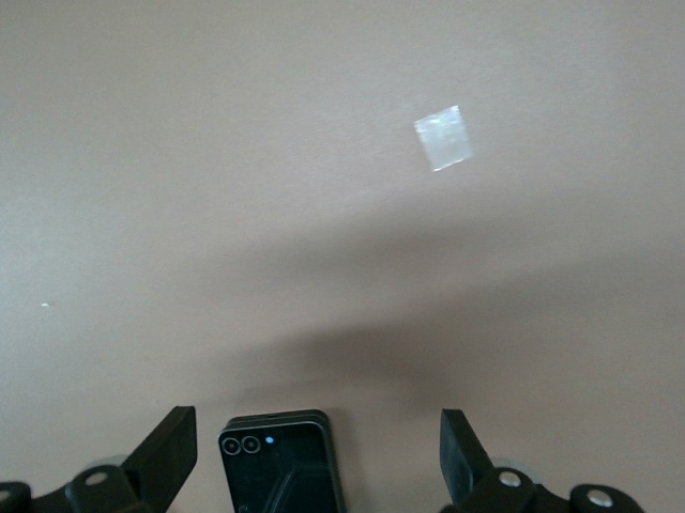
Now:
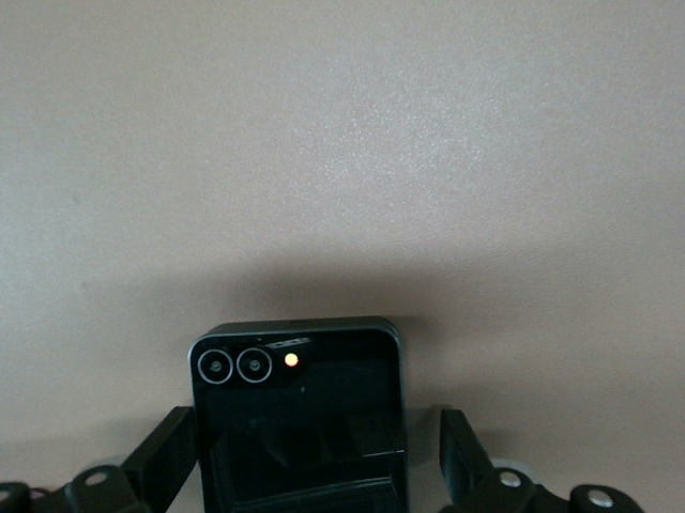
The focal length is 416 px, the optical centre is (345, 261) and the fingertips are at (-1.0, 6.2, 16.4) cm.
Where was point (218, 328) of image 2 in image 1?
[230, 422]
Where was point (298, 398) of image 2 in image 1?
[275, 458]
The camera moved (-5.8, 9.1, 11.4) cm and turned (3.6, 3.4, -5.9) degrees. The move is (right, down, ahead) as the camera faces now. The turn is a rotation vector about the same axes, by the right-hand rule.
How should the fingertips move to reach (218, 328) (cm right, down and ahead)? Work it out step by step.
Match in image 1: (230, 422)
Lens distortion: small
With the camera's turn undone = (230, 422) rotated by (-3.6, -3.4, 5.9) degrees = (181, 442)
Shift in y = 442 − 328 = 114 px
Pixels from centre = 442 − 261 = 181 px
Depth = (focal length × move down − pixels from centre × move ahead) ÷ shift = (416 × 9.1 − 181 × 11.4) ÷ 114 = (3785.6 − 2063.4) ÷ 114 = 1722.2 ÷ 114 = 15.1 cm
Right of the camera = (x − centre x) × depth ÷ focal length = (218 − 345) × 15.1 ÷ 416 = -4.6 cm
Down from the camera = (y − centre y) × depth ÷ focal length = (328 − 261) × 15.1 ÷ 416 = 2.4 cm
From the fingertips = (right, down, depth) − fingertips = (-4.6, 2.4, 15.1) − (-1.0, 6.2, 16.4) = (-3.6, -3.8, -1.3) cm
Would the fingertips close on that exact spot? no
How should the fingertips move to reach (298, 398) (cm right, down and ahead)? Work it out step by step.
Match in image 1: (275, 458)
Lens distortion: small
With the camera's turn undone = (275, 458) rotated by (-3.6, -3.4, 5.9) degrees = (224, 484)
Shift in y = 484 − 398 = 86 px
Pixels from centre = 484 − 261 = 223 px
Depth = (focal length × move down − pixels from centre × move ahead) ÷ shift = (416 × 9.1 − 223 × 11.4) ÷ 86 = (3785.6 − 2542.2) ÷ 86 = 1243.4 ÷ 86 = 14.5 cm
Right of the camera = (x − centre x) × depth ÷ focal length = (298 − 345) × 14.5 ÷ 416 = -1.6 cm
Down from the camera = (y − centre y) × depth ÷ focal length = (398 − 261) × 14.5 ÷ 416 = 4.8 cm
From the fingertips = (right, down, depth) − fingertips = (-1.6, 4.8, 14.5) − (-1.0, 6.2, 16.4) = (-0.6, -1.4, -1.9) cm
Would the fingertips close on that exact spot? maybe
